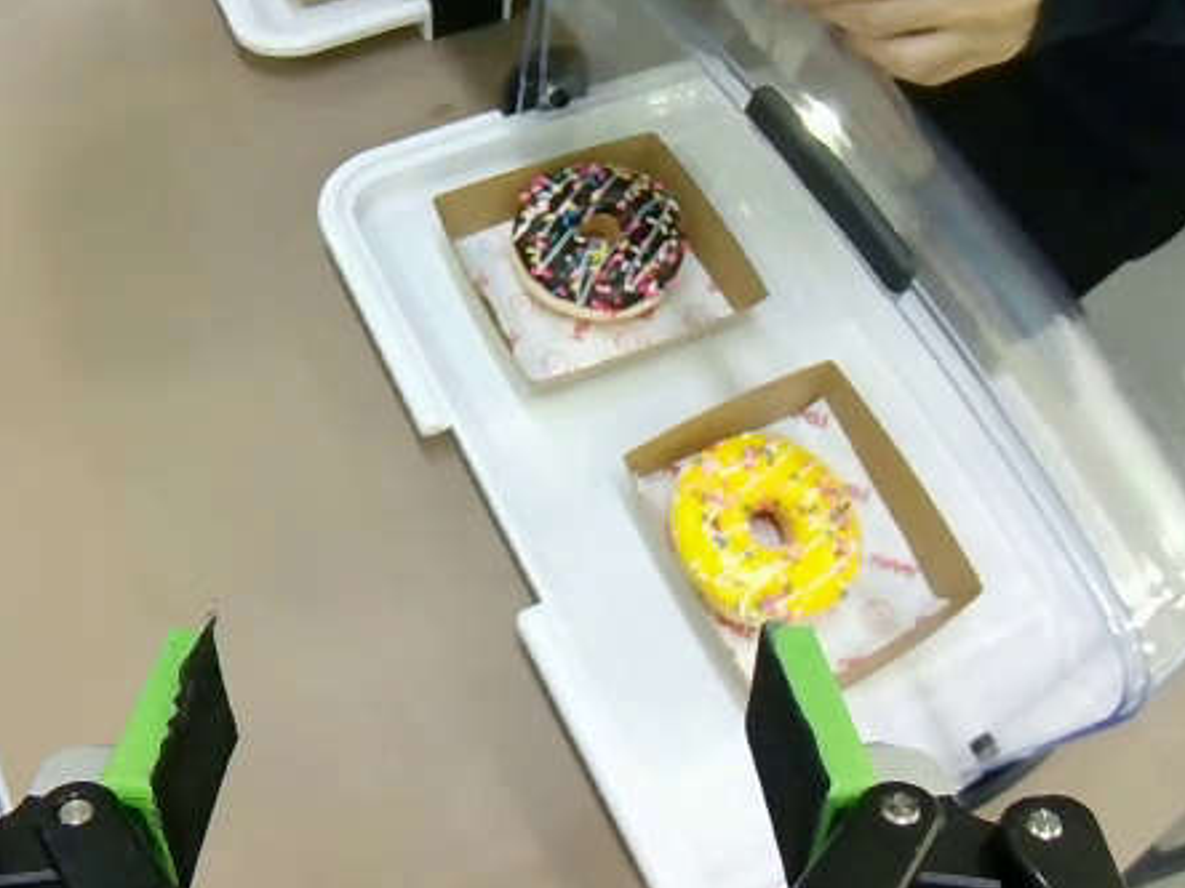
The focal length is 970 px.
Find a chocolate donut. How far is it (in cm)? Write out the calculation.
Position in the image: (601, 241)
Edge pixels: (513, 241), (684, 241)
Size in pixels = 684 - 513 = 171 px
Actual size ≈ 9.1 cm
Depth = focal length * actual size / size in pixels = 970 * 9.1 / 171 = 51.6 cm
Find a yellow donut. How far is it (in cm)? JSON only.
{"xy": [791, 566], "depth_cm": 41.4}
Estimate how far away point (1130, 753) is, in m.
0.41
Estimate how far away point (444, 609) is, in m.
0.45
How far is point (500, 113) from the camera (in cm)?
56.2
